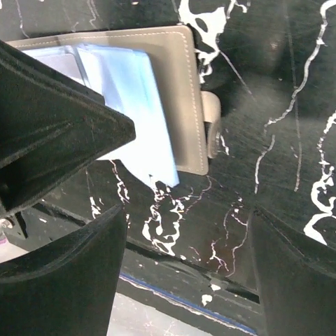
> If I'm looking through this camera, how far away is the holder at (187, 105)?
It's 0.201 m away.
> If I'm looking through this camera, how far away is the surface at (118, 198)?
It's 0.311 m away.
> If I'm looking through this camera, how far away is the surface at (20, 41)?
It's 0.238 m away.
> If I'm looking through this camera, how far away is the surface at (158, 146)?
It's 0.224 m away.
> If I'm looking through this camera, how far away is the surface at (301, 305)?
It's 0.076 m away.
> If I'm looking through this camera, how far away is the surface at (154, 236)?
It's 0.326 m away.
